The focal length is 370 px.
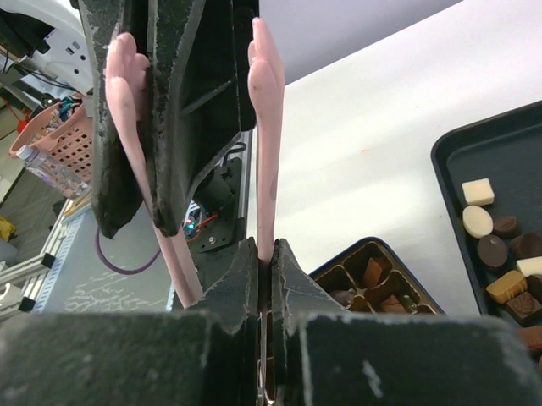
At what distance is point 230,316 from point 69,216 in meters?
0.972

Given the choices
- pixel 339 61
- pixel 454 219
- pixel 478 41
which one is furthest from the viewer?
pixel 339 61

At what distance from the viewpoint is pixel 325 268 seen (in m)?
0.394

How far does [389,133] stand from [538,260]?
0.899ft

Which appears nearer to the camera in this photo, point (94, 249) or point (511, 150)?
point (511, 150)

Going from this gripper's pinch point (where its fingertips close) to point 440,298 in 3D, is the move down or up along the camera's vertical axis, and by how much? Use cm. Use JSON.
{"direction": "down", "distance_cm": 7.9}

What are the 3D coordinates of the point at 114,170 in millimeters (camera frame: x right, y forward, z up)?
(-40, 93, 8)

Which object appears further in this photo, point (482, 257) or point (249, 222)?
point (249, 222)

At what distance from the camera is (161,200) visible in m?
0.094

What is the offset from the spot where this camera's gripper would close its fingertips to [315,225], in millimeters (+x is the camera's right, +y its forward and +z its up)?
(63, 357, -14)

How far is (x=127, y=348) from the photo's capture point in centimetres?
3.2

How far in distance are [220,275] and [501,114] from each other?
0.421m

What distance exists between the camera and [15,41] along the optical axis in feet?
1.286

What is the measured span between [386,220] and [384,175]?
0.245 ft

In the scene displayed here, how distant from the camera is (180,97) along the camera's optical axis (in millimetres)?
112

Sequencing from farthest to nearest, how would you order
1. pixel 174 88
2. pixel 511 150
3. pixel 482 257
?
pixel 511 150, pixel 482 257, pixel 174 88

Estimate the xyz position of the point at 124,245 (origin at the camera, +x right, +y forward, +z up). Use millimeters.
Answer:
(-289, 718, -84)

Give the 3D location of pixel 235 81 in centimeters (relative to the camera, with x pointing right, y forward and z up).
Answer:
(-1.4, 14.8, 4.9)

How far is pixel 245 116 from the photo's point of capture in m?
0.160

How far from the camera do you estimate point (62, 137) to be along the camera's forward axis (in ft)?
2.807

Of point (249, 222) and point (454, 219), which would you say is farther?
point (249, 222)

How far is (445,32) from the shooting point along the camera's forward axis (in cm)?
61.8

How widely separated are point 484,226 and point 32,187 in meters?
4.594

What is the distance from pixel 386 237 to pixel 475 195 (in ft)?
0.349

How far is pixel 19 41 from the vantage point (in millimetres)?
394

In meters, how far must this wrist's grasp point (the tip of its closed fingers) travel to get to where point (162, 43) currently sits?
0.083

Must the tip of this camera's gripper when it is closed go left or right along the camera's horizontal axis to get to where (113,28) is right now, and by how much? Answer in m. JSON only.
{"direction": "left", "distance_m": 0.044}
